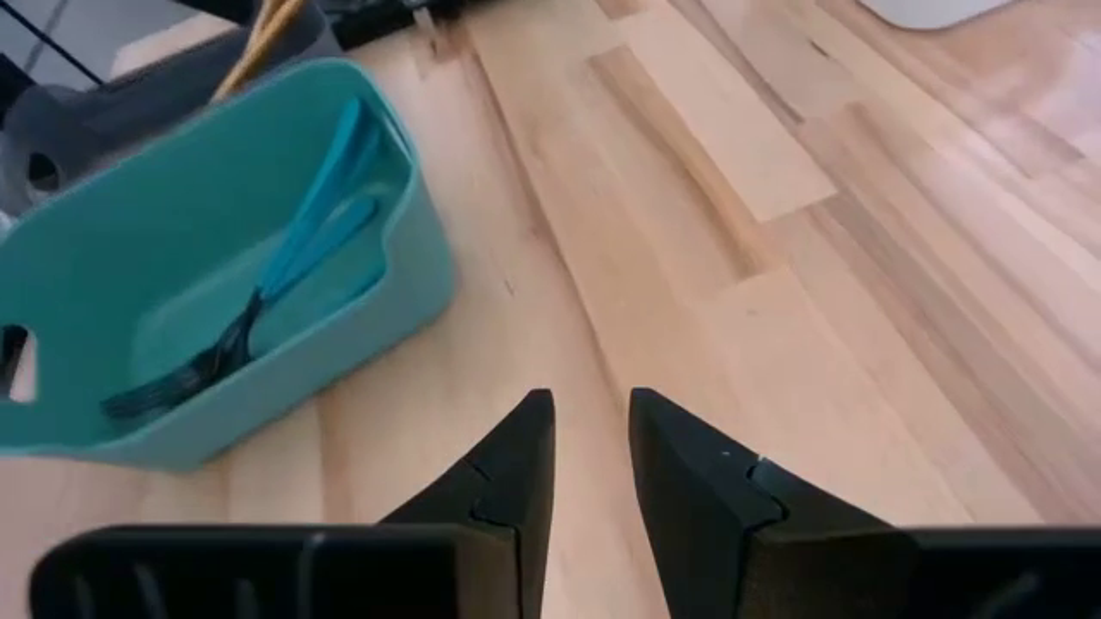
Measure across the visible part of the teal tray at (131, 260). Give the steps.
True size: about 15.3 cm
Edges: (127, 158), (274, 419)
Apparent size = sqrt((274 - 127)^2 + (419 - 158)^2) = 300 px
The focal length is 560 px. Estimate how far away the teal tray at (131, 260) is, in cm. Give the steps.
Depth = focal length * true size / apparent size = 560 * 15.3 / 300 = 28.6 cm
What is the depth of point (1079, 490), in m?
0.182
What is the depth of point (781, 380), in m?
0.225
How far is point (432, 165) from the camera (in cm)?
34.7
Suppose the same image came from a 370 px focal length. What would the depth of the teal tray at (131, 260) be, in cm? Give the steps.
Depth = focal length * true size / apparent size = 370 * 15.3 / 300 = 18.9 cm
